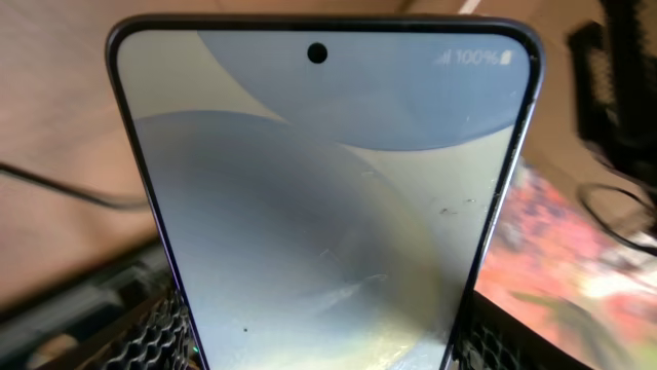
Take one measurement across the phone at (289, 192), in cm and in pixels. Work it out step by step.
Physical size ~ 7.8 cm
Endpoints: (147, 191), (503, 194)
Size in the image = sqrt((503 - 147)**2 + (194 - 191)**2) = 356 px
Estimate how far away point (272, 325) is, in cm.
9.4
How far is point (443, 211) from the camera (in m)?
0.07
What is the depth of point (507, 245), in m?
0.93
